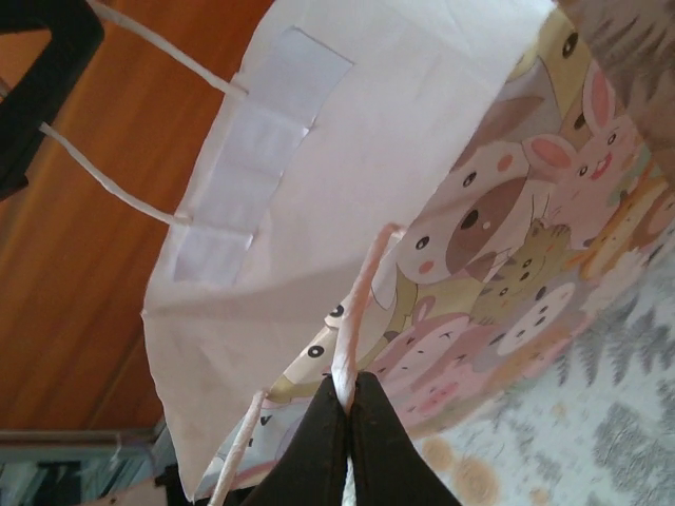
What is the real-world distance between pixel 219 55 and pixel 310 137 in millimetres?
357

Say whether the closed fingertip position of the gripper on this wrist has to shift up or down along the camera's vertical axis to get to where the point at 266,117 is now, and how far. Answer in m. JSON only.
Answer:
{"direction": "up", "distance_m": 0.100}

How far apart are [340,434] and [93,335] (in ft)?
2.095

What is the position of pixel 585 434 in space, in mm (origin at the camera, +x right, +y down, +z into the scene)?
(181, 130, 297)

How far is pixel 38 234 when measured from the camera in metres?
0.487

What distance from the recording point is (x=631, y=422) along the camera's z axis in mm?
281

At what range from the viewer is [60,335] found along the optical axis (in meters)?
0.569

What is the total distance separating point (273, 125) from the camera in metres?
0.203

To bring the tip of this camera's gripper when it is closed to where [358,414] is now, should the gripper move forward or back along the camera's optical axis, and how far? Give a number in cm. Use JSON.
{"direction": "back", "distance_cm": 2.0}

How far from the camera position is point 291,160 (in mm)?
220

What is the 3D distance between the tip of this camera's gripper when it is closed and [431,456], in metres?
0.328

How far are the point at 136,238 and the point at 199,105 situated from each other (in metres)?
0.197

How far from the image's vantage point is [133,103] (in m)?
0.475

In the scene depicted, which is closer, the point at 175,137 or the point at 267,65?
the point at 267,65

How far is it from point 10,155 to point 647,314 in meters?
0.376

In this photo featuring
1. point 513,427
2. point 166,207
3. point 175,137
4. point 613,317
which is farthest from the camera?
point 166,207

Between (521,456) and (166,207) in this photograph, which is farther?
(166,207)

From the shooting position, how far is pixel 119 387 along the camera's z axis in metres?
0.664

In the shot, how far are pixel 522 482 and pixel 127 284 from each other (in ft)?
1.746

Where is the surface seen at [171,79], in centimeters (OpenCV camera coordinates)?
(-19.8, -20.9, 48.1)

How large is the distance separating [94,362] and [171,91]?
0.417 meters

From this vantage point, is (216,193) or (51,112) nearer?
(51,112)

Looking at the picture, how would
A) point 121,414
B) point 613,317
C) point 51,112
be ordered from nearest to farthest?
point 51,112, point 613,317, point 121,414

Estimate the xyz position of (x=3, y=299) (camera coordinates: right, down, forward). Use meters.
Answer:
(-0.418, 0.054, 0.507)

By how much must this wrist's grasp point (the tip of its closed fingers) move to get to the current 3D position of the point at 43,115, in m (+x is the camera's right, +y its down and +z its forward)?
(-0.104, -0.081, 0.044)

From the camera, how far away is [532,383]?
0.334 metres

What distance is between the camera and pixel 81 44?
0.460 feet
